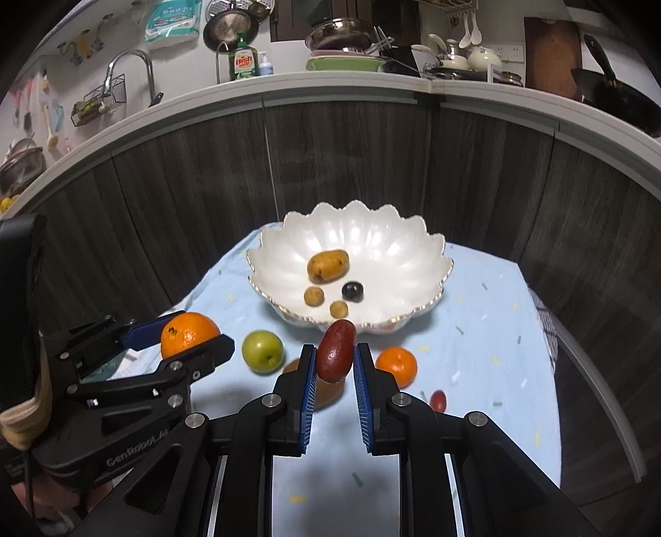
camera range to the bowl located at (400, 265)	16 inches
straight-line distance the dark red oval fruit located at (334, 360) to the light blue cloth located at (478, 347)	10 inches
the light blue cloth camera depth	11 inches
